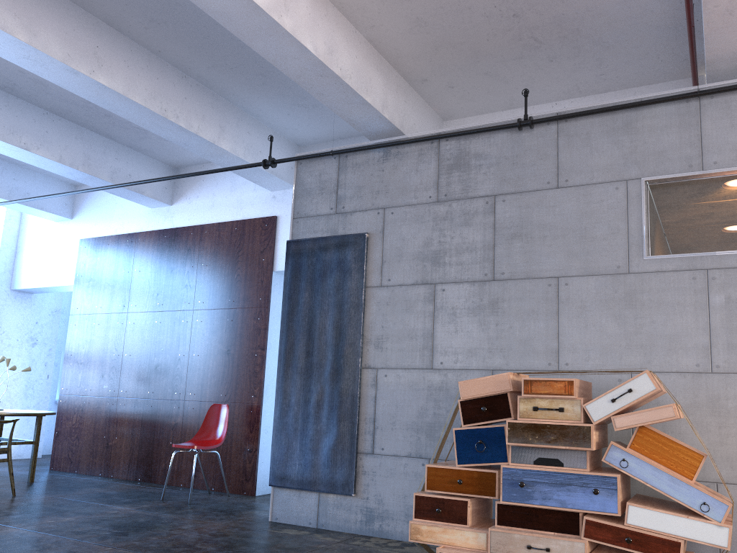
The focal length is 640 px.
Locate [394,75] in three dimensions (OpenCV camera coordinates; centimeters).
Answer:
(-2, -190, 565)

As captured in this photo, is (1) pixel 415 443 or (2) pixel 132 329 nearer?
(1) pixel 415 443

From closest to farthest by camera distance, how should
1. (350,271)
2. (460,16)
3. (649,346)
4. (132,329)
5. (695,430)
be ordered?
(695,430) < (649,346) < (460,16) < (350,271) < (132,329)

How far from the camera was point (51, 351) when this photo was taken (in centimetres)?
1010

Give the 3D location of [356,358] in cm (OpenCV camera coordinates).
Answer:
(-33, 57, 540)

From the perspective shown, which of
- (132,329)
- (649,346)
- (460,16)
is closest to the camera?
(649,346)

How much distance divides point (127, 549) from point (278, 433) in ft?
5.18

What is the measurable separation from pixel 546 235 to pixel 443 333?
1108 millimetres

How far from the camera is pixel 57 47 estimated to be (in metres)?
4.75

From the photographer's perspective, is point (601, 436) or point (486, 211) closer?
point (601, 436)

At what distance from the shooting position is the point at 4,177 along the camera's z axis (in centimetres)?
834

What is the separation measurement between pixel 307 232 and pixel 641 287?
9.71 feet

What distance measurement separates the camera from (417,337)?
5.21 metres

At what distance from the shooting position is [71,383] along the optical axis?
28.0 ft

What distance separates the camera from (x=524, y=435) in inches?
153

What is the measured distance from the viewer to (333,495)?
5298mm

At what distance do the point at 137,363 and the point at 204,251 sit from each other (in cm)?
167

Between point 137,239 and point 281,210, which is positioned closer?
point 281,210

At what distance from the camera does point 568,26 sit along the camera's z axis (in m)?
4.92

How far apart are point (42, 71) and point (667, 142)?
4.74m

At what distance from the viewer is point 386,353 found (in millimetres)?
5309

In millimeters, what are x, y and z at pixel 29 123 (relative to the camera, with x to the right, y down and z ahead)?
(-3803, -1731, 6610)

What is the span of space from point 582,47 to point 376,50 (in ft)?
5.57
